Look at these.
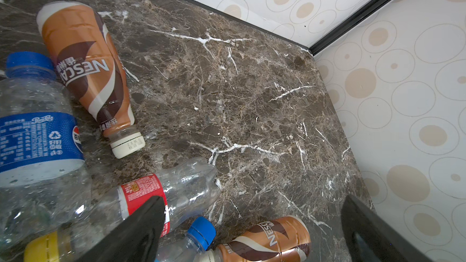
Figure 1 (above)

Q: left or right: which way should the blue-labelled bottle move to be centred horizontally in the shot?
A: right
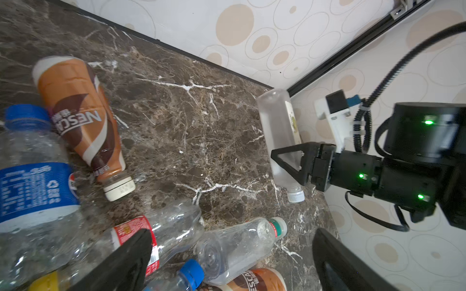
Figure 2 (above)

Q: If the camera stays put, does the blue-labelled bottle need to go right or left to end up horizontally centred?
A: right
